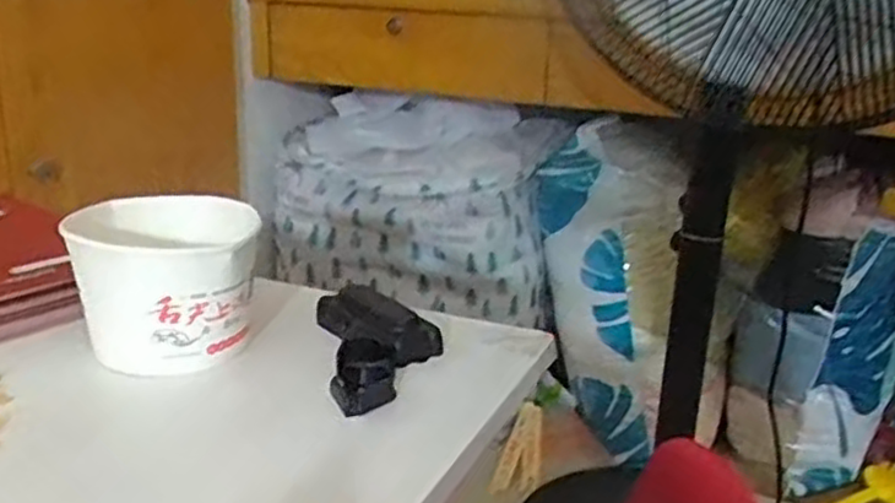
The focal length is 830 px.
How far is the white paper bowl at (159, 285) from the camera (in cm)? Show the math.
Edge pixels: (57, 228), (261, 228)
Actual size ~ 14.3 cm
Size in pixels = 261 - 57 = 204 px
Depth = focal length * actual size / size in pixels = 830 * 14.3 / 204 = 58.2 cm
